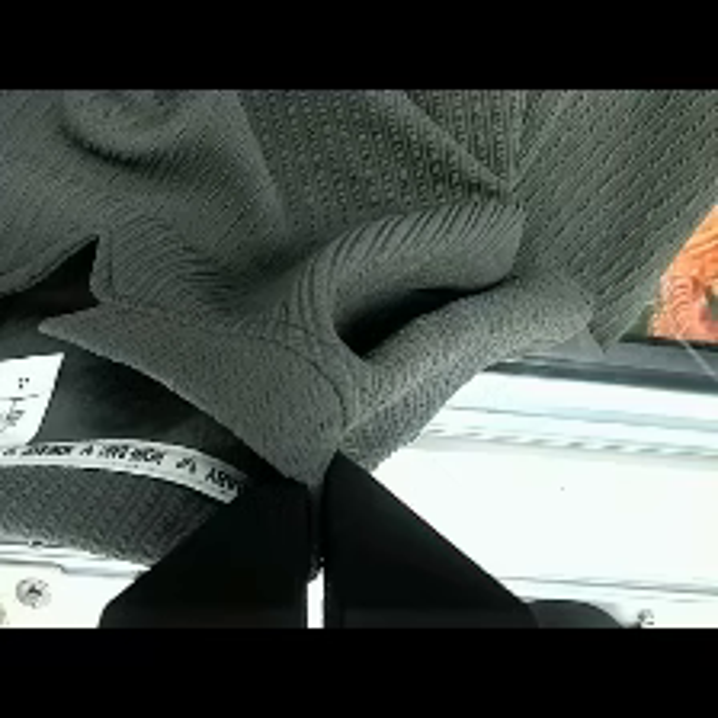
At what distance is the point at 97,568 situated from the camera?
39.5cm

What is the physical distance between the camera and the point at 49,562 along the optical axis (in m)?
0.39

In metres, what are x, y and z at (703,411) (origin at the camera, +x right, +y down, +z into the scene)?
(0.193, 0.007, 0.363)

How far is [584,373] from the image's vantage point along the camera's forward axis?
353 mm

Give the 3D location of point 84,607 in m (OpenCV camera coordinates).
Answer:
(-0.126, 0.116, 0.408)

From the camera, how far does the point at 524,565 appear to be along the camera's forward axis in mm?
404

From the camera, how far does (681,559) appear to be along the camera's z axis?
40.5 centimetres

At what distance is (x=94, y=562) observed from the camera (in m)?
0.39

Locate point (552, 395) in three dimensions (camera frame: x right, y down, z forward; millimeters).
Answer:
(118, -1, 359)

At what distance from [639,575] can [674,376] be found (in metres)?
0.12

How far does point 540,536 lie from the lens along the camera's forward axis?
0.40 meters

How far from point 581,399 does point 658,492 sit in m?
0.07

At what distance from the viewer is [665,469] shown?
37.9cm

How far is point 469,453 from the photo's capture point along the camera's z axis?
14.77 inches

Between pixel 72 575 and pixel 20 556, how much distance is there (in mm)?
28

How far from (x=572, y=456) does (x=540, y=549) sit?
0.191 ft

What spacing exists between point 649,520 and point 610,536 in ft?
0.07

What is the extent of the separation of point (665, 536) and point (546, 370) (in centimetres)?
12.7
